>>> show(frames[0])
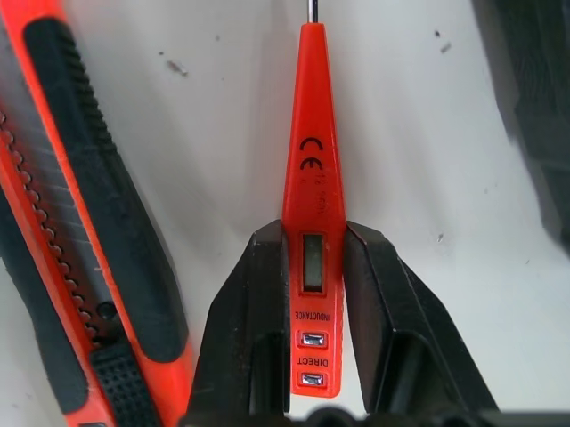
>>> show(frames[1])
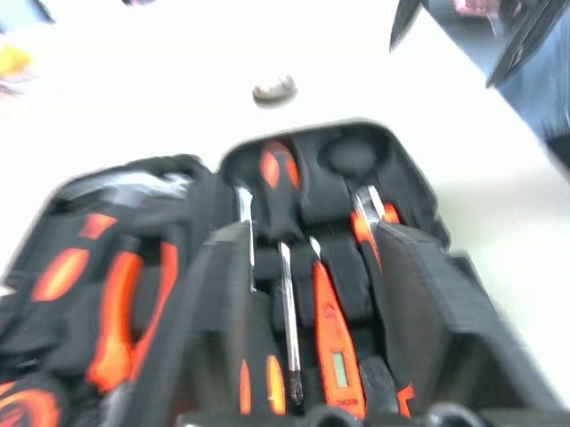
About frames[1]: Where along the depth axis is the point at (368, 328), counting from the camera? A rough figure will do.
7 in
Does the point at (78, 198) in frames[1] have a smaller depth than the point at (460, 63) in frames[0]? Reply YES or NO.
NO
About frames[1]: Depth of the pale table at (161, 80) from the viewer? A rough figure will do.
16 in
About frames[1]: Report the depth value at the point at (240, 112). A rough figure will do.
13 in
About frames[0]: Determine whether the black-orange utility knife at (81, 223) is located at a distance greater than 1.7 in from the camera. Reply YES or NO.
YES
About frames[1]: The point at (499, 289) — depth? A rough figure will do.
8 in
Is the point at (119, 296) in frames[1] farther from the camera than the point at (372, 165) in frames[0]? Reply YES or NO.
YES
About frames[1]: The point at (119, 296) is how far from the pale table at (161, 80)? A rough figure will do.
11 in
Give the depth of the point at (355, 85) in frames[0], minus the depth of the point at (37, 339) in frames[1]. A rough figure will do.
-4 in
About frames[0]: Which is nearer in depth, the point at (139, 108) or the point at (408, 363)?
The point at (408, 363)
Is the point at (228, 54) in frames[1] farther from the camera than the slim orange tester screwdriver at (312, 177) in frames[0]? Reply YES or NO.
YES
